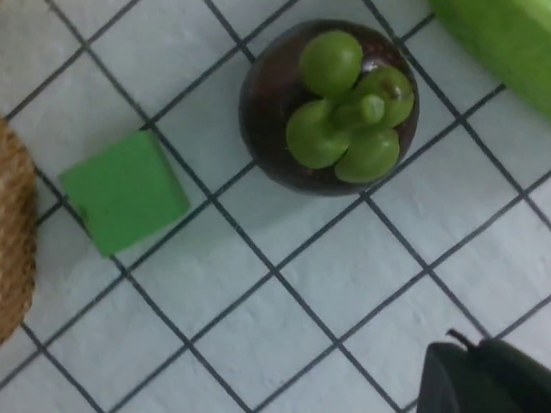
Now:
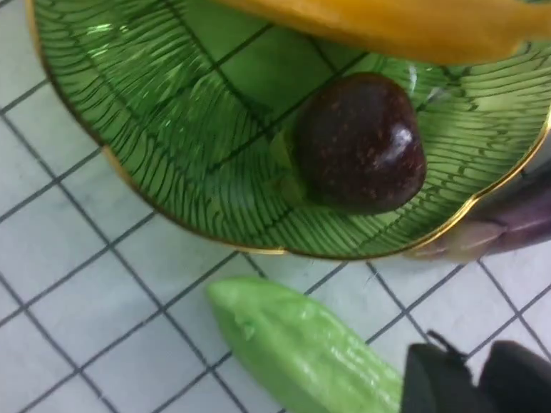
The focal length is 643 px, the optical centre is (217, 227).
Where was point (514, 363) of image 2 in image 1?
on the gripper
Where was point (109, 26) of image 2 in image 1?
out of view
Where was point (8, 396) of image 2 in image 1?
[176, 65]
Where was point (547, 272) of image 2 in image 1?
out of view
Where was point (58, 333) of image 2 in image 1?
out of view
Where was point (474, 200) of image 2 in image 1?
out of view
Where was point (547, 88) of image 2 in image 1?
out of view
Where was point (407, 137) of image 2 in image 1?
out of view
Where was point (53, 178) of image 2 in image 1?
out of view
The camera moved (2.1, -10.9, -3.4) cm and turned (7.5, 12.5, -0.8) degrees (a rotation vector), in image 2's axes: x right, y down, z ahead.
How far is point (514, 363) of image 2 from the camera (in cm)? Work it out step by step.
In image 1: it moves with the camera, so can't triangulate
Depth ≈ 10.6 cm
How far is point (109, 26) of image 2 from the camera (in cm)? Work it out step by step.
In image 1: out of view, so can't triangulate
Depth ≈ 30.5 cm
